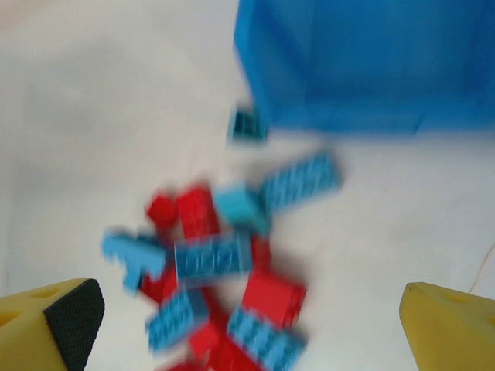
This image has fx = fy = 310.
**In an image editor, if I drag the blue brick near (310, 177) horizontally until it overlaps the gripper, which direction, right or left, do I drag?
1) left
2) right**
1

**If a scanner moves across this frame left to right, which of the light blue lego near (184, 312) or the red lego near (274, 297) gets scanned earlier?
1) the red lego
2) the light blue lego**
2

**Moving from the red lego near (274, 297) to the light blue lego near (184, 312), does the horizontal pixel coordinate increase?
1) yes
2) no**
2

